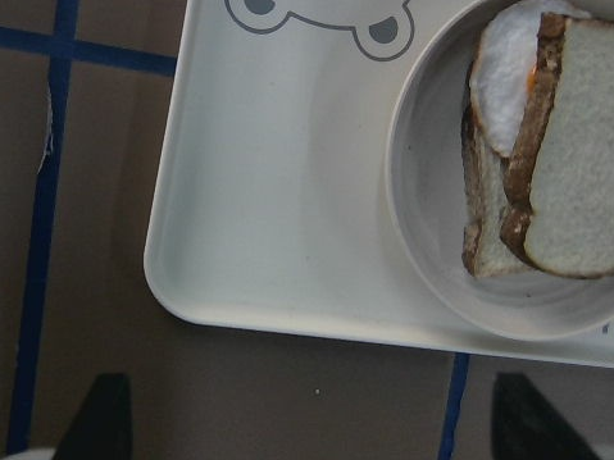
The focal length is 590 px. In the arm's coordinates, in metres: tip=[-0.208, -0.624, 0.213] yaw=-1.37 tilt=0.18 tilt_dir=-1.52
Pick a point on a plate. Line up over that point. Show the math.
Plate: at (531, 305)
Spot straight below the gripper: (230, 248)
Error right in the picture ≈ 0.169 m
Error up in the picture ≈ -0.041 m
Picture right, in the arm's axes = (cos(yaw), sin(yaw)) = (cos(-1.37), sin(-1.37)) = (0.199, -0.980)
Picture up, in the arm's axes = (-sin(yaw), cos(yaw)) = (0.980, 0.199)
Move = error right × picture right + error up × picture up = 0.169 × (0.199, -0.980) + (-0.041) × (0.980, 0.199) = (-0.007, -0.174) m
New position = tip + move = (-0.208, -0.624) + (-0.007, -0.174) = (-0.215, -0.798) m
Length of the move = √((-0.007)² + (-0.174)²) = 0.174 m
Lined up before moving (within 0.02 m)? 0.174 ≥ 0.02, so no
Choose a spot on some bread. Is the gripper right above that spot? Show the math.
Bread: at (585, 180)
Spot straight below the gripper: (230, 248)
Error right in the picture ≈ 0.170 m
Error up in the picture ≈ 0.036 m
Picture right, in the arm's axes = (cos(yaw), sin(yaw)) = (cos(-1.37), sin(-1.37)) = (0.199, -0.980)
Picture up, in the arm's axes = (-sin(yaw), cos(yaw)) = (0.980, 0.199)
Move = error right × picture right + error up × picture up = 0.170 × (0.199, -0.980) + 0.036 × (0.980, 0.199) = (0.069, -0.159) m
New position = tip + move = (-0.208, -0.624) + (0.069, -0.159) = (-0.139, -0.783) m
Length of the move = √(0.069² + (-0.159)²) = 0.173 m
Lined up (within 0.02 m)? 0.173 ≥ 0.02, so no
